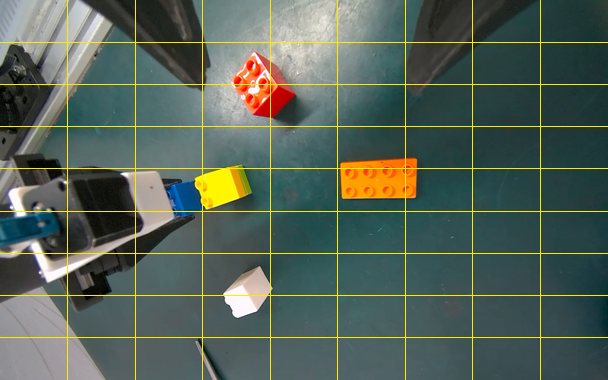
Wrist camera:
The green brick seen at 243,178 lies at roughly 22.6 centimeters from the camera.
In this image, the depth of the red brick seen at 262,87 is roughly 16.6 centimeters.
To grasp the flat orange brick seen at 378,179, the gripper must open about 3.2 centimeters.
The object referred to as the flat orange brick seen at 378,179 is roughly 6.3 centimeters long.
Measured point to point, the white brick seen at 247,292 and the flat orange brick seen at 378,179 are 17.3 centimeters apart.
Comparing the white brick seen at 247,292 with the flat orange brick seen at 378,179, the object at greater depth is the white brick.
